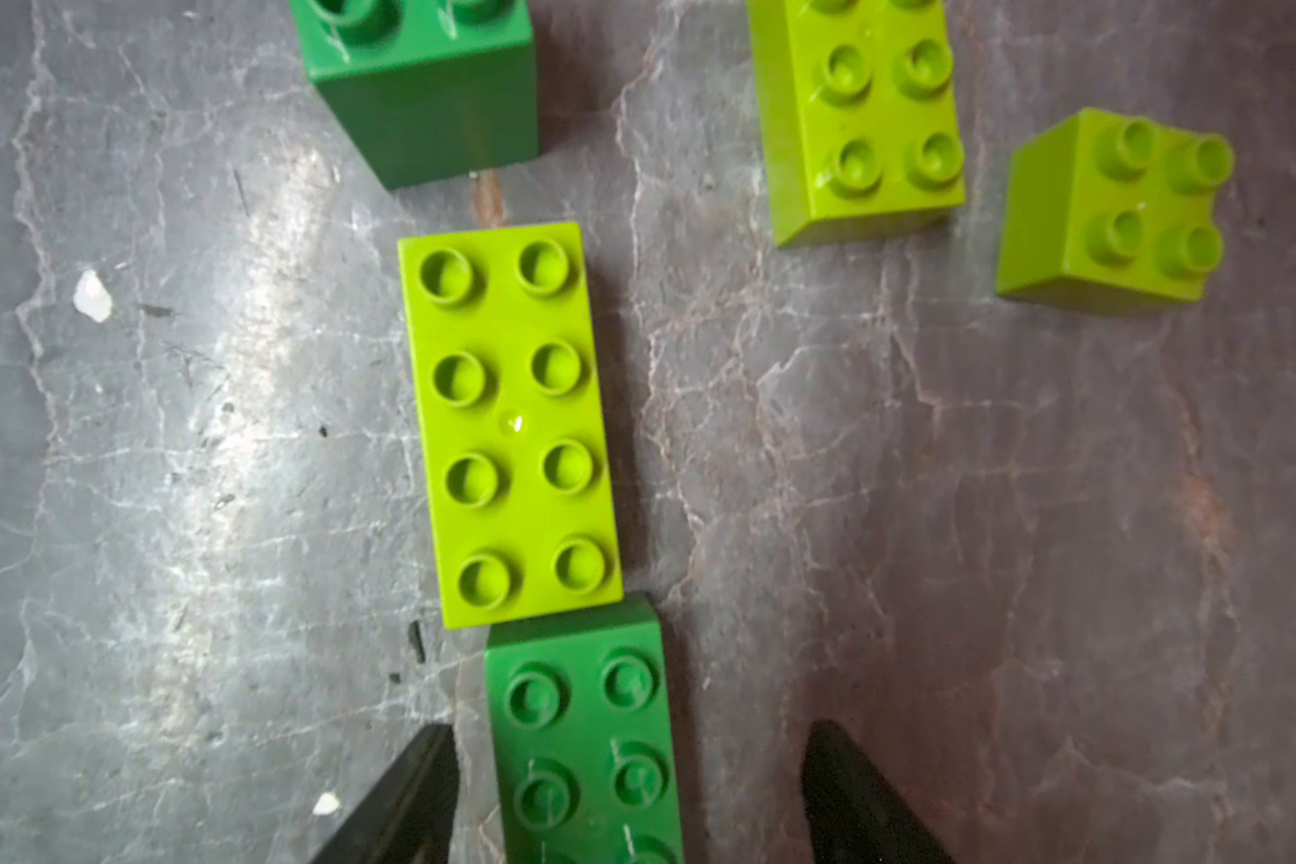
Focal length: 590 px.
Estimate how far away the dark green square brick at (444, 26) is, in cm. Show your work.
True size: about 3.2 cm
Endpoints: (304, 58), (527, 8)
Size in the image = sqrt((527 - 304)^2 + (58 - 8)^2) = 229 px
Depth = focal length * true size / size in the image = 590 * 3.2 / 229 = 8.2 cm
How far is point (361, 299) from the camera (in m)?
0.118
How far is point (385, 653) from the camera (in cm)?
11.9
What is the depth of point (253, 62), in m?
0.115
